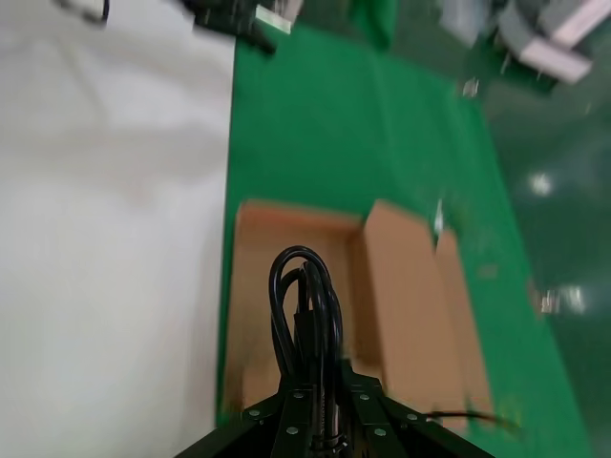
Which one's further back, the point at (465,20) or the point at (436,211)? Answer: The point at (465,20).
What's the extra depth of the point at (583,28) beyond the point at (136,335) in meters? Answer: 2.019 meters.
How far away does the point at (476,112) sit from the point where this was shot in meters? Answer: 0.891 meters.
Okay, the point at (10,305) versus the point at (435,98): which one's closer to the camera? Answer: The point at (10,305).
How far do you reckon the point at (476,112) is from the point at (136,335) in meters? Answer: 0.865 meters.
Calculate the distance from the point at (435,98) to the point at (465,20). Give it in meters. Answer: 2.372 meters.
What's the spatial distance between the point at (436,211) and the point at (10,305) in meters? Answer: 0.630 meters.
